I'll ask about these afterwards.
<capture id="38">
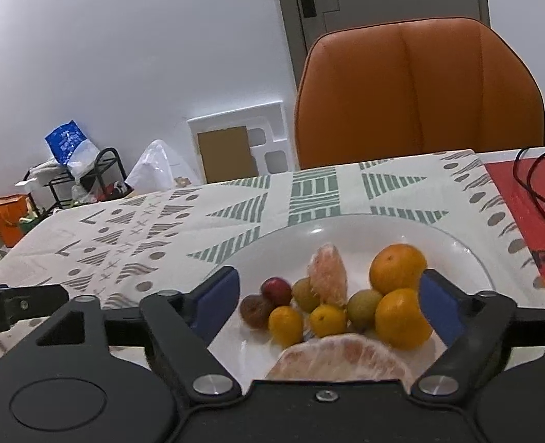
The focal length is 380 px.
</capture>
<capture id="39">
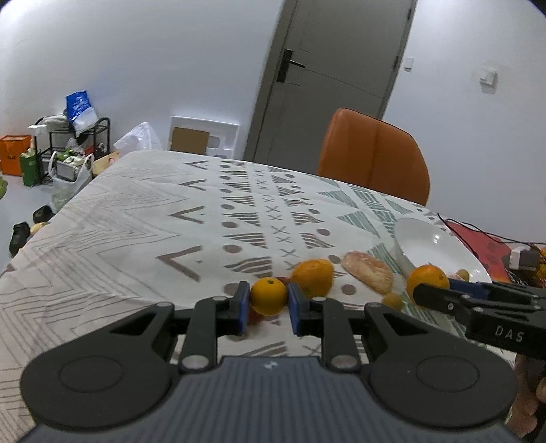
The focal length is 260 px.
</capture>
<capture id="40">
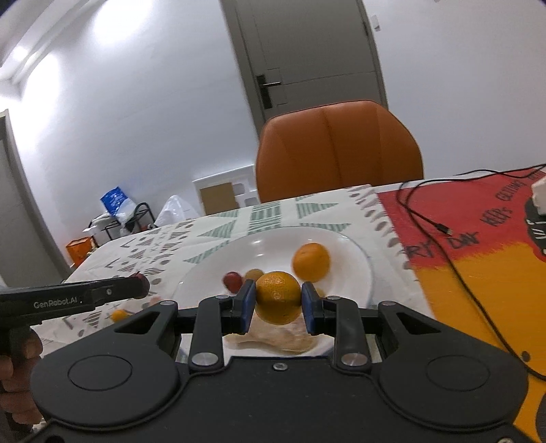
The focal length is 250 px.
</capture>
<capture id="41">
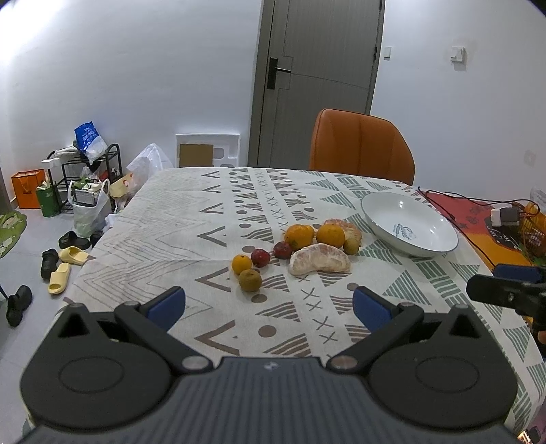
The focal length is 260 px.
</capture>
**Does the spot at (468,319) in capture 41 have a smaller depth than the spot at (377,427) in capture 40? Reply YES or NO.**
NO

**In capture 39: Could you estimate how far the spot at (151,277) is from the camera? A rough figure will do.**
Around 0.20 meters

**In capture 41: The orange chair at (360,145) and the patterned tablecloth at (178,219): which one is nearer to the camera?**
The patterned tablecloth

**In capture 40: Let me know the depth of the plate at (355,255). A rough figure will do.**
Around 0.25 meters

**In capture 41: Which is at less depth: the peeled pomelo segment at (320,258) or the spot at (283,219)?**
The peeled pomelo segment at (320,258)

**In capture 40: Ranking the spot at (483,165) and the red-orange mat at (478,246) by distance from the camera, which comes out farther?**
The spot at (483,165)

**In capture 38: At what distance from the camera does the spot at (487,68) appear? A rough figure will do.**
Around 0.59 meters

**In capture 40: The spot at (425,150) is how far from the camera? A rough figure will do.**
Around 1.14 meters

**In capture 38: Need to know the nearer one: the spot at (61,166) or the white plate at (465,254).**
The white plate at (465,254)

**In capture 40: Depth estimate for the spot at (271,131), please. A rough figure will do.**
Around 0.68 meters

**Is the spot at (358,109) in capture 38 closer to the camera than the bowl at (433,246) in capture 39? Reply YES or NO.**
NO

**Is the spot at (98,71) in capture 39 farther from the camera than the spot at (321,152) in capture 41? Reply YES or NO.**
YES

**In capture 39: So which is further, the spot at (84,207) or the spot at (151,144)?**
The spot at (151,144)

